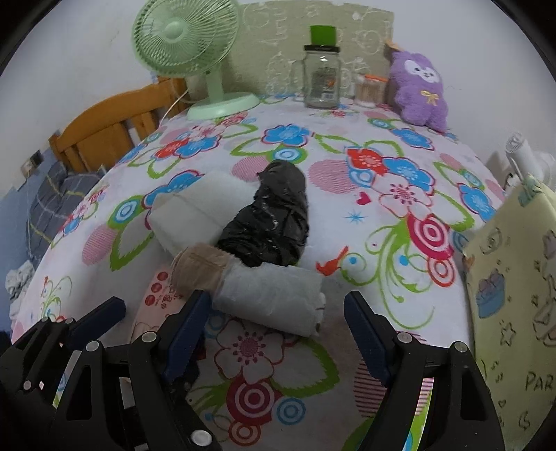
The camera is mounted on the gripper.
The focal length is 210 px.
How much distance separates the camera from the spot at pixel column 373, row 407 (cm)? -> Approximately 8.1 cm.
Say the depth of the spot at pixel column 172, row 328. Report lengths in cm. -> Approximately 7.9 cm.
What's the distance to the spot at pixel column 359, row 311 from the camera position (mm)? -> Approximately 86 mm.
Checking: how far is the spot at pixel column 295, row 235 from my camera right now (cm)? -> Approximately 13.5 cm.
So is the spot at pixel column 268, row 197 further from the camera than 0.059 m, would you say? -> Yes.
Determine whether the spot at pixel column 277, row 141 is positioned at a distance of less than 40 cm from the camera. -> Yes.
